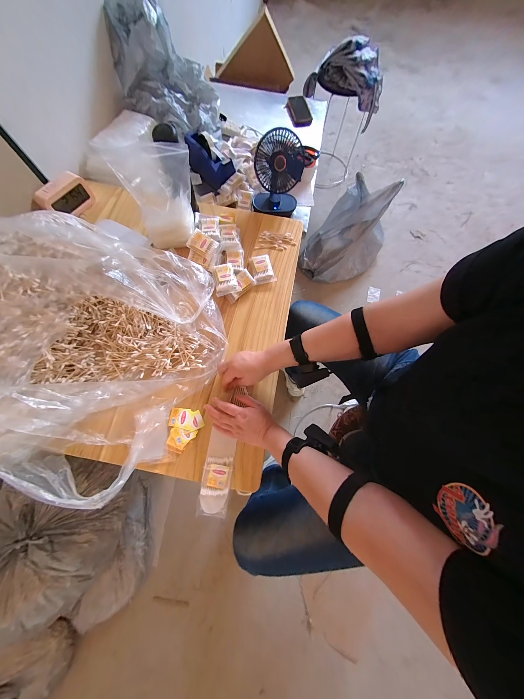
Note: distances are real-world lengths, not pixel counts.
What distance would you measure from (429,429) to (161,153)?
0.823 m

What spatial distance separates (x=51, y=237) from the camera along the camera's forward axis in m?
0.451

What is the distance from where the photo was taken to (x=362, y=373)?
559mm

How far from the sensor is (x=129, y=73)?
801 millimetres

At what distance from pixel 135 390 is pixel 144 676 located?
967mm

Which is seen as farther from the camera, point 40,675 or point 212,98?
point 212,98

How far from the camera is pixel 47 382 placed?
457 millimetres

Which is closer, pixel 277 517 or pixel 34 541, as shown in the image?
pixel 277 517

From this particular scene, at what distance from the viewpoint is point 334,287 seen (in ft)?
3.941

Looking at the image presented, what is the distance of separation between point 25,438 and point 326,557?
1.969 ft

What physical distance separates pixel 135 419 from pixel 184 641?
89.1cm

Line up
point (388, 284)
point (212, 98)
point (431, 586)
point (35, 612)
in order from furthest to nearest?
point (388, 284)
point (212, 98)
point (35, 612)
point (431, 586)

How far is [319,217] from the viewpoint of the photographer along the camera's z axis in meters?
1.362

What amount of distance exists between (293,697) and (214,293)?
53.20 inches

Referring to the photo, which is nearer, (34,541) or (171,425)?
(171,425)

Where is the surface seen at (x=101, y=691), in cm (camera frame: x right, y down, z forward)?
(-48.8, 103.9, 66.9)

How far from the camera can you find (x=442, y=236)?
129.8 cm

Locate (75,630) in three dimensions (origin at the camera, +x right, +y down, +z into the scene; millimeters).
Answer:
(-586, 883, 692)

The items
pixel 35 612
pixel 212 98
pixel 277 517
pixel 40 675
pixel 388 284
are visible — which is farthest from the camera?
pixel 388 284

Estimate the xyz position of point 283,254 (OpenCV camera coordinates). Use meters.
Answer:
(0.065, -0.286, 0.662)

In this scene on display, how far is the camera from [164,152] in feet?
1.523

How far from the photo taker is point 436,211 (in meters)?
1.392

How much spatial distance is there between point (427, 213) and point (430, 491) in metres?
1.658
